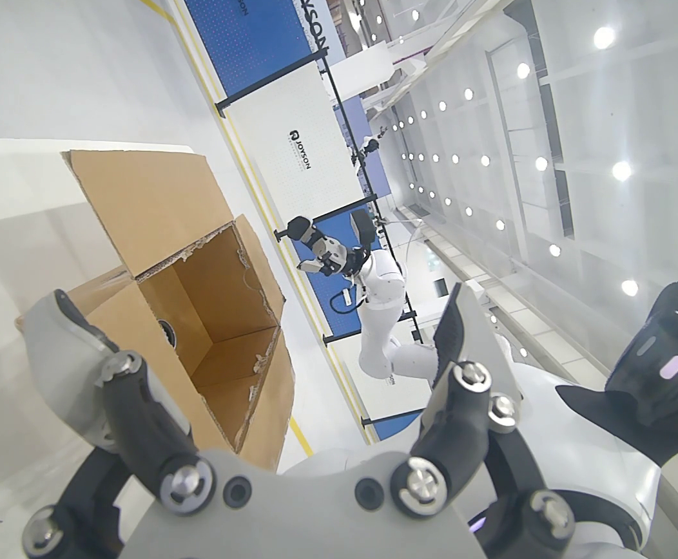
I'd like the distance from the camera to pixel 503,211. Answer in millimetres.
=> Close to 6557 millimetres.
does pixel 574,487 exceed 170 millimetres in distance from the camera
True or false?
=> True
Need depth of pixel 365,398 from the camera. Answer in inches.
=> It's 153.4 inches away.
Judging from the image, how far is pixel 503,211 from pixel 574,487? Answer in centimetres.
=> That's roughly 706.1 centimetres.
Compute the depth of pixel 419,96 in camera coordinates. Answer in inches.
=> Its depth is about 282.1 inches.
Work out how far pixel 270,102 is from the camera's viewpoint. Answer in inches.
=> Somewhere near 112.7 inches.
